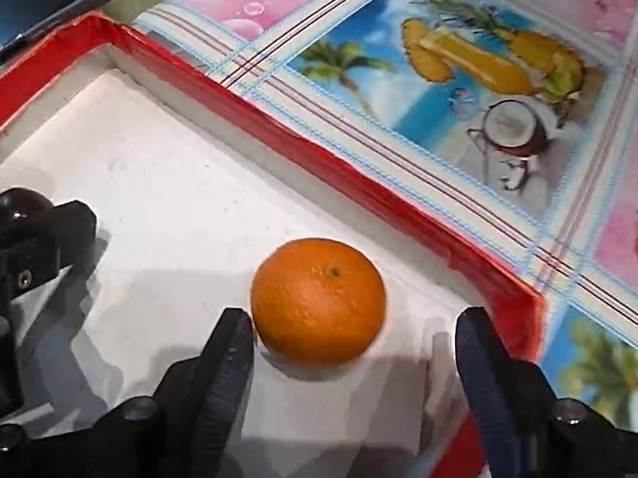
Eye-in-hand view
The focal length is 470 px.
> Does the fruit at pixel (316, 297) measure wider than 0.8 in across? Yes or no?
yes
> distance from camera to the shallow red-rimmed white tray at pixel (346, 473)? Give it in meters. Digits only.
0.119
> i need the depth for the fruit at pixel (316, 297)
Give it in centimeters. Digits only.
11.4
